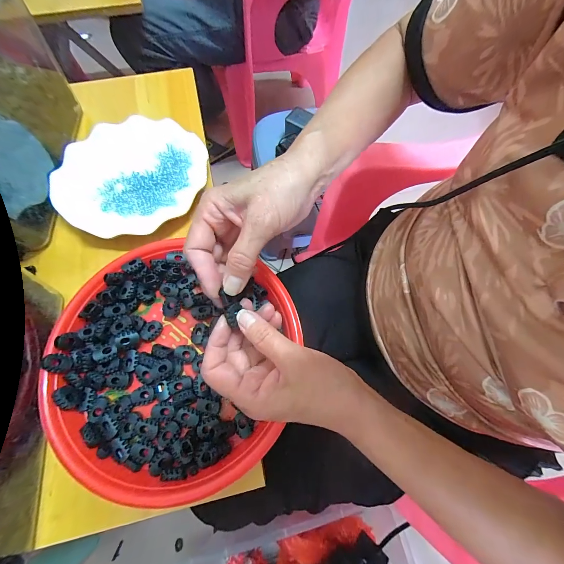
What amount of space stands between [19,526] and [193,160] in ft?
1.291

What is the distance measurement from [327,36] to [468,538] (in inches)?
42.56

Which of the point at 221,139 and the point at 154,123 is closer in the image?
the point at 154,123

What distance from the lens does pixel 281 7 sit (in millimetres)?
627

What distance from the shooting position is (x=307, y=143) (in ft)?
0.704

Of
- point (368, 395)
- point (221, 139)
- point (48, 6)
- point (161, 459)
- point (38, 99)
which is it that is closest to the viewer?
point (368, 395)

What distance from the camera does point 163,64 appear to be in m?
0.649

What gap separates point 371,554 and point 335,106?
0.560 metres

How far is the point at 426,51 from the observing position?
243 mm

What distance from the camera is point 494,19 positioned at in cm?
19.4

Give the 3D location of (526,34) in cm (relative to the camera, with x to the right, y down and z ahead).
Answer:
(16.9, -17.1, 18.6)

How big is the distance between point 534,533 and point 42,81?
64.5cm

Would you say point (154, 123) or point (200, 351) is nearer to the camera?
point (200, 351)

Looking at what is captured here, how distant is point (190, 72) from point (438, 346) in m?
0.552

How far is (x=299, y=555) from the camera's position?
0.405 m

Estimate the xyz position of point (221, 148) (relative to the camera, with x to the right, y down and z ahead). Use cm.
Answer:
(-22.4, -49.4, 99.2)

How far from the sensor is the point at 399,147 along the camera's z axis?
40.6 centimetres

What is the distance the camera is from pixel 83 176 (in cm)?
34.4

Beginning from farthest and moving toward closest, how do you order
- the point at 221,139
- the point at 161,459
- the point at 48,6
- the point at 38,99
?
the point at 221,139
the point at 48,6
the point at 38,99
the point at 161,459

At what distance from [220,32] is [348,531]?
40.29 inches

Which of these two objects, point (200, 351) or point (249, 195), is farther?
point (200, 351)

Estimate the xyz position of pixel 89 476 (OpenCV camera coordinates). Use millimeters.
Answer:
(-159, 160, 221)

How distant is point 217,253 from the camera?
23.7 centimetres
